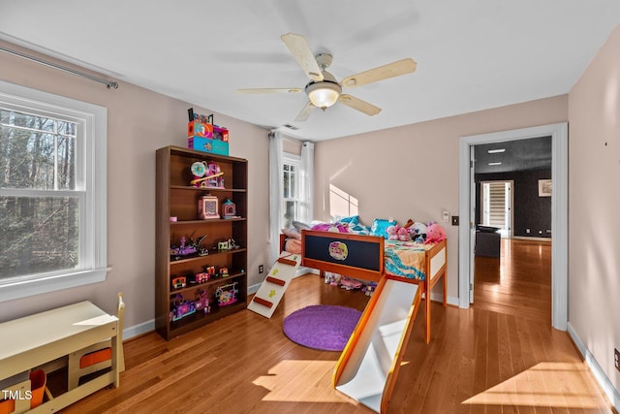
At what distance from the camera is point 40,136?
2.06 metres

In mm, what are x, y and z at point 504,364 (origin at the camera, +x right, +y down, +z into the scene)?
(1586, 1281, 2094)

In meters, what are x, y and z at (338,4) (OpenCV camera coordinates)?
(0.16, -1.17, 1.48)

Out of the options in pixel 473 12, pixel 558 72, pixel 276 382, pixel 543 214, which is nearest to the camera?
pixel 473 12

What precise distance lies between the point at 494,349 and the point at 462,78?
2467 millimetres

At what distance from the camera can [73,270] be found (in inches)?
86.0

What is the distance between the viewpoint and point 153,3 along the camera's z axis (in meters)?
1.48

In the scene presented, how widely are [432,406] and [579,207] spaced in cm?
222

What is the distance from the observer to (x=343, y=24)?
1.64m

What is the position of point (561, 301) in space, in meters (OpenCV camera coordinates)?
(2.59, 0.97, 2.65)

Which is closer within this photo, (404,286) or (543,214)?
(404,286)

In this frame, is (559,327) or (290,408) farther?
(559,327)

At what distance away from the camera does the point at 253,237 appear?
371cm

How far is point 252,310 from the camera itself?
3117mm

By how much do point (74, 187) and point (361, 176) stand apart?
3520 millimetres

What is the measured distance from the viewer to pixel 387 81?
94.4 inches

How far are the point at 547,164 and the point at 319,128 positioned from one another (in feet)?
23.2

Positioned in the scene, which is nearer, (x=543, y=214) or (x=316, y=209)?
(x=316, y=209)

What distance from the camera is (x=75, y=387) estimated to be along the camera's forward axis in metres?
1.76

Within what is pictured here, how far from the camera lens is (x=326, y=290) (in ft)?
12.6

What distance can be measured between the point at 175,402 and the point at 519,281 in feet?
16.3

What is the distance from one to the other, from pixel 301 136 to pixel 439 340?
342 centimetres

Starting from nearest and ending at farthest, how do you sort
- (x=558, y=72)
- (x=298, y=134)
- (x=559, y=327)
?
(x=558, y=72)
(x=559, y=327)
(x=298, y=134)
